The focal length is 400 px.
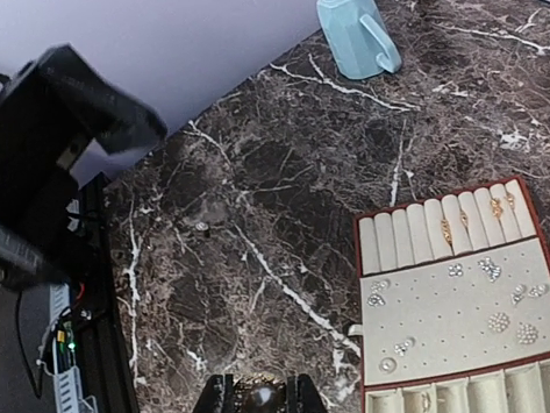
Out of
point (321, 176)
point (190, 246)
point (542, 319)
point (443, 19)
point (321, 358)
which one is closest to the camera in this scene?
point (542, 319)

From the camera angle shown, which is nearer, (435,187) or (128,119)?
(128,119)

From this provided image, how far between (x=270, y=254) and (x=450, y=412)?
23.0cm

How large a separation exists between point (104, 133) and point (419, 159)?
301 mm

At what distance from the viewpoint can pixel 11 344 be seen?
0.506 metres

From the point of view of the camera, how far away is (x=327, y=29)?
0.459 metres

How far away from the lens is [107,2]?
501 millimetres

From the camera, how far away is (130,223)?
0.542 meters

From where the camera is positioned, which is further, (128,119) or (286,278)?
(286,278)

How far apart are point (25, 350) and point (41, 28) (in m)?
0.478

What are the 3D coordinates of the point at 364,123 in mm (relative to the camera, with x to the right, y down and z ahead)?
(104, -95, 447)

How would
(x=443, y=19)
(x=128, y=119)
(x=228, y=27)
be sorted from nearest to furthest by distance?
(x=128, y=119) < (x=443, y=19) < (x=228, y=27)

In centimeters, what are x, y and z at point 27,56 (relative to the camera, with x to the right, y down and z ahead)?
(-37.2, -22.3, 49.0)

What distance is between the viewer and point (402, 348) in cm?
26.5

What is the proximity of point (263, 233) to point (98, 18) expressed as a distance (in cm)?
40.5

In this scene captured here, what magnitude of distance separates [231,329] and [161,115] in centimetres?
42.0

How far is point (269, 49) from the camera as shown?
0.660m

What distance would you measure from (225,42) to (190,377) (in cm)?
51.0

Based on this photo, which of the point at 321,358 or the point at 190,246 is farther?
the point at 190,246

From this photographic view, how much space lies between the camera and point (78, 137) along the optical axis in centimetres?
20.3

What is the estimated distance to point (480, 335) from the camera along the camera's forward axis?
244mm

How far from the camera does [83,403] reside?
0.383 metres

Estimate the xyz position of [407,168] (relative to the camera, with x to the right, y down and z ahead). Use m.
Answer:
(0.133, -0.038, 0.385)
